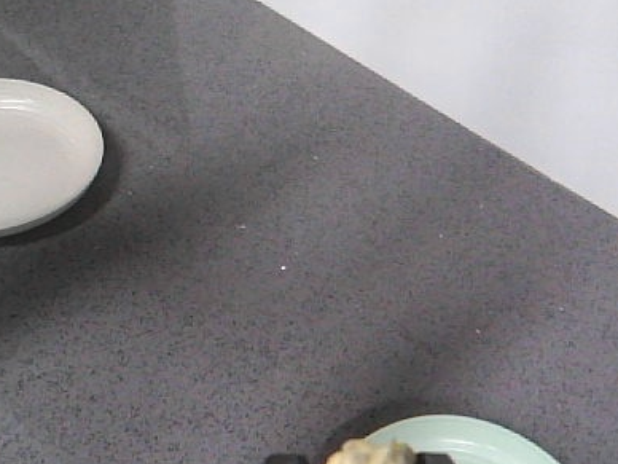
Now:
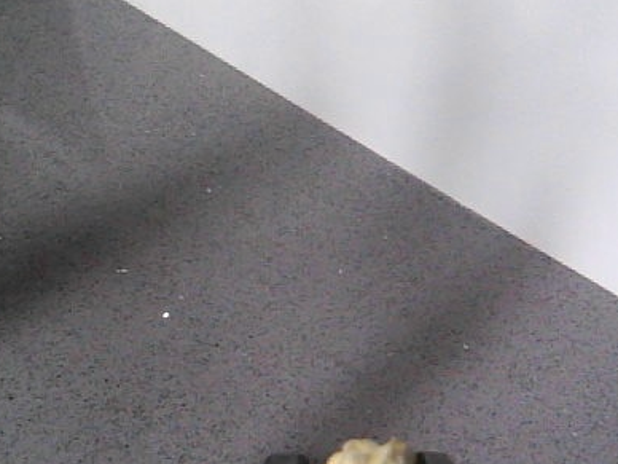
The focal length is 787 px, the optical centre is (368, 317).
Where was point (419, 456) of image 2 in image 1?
on the gripper
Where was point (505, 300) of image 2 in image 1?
[596, 268]
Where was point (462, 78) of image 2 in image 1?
[564, 57]
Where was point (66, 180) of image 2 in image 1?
[185, 144]
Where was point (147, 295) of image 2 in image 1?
[265, 250]
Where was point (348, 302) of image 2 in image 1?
[449, 263]
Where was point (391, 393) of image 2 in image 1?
[493, 346]
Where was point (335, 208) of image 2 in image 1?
[433, 178]
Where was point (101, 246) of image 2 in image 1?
[221, 204]
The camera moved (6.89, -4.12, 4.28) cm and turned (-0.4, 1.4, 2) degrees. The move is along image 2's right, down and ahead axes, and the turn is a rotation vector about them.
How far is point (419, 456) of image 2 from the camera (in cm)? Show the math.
Match in image 1: it moves with the camera, so can't triangulate
Depth ≈ 11.9 cm
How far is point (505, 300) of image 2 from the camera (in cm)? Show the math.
Match in image 1: (596, 268)
Lens distortion: small
With the camera's turn undone = (596, 268) rotated by (0.4, -1.4, -2) degrees = (573, 255)
Shift in x = 573 − 505 = 68 px
Pixels from centre = 573 − 368 = 205 px
Depth = (focal length × move right − pixels from centre × move ahead) / shift = (787 × 6.89 − 205 × 4.28) / 68 = (5422.43 − 877.4) / 68 = 4545.03 / 68 = 66.8 cm
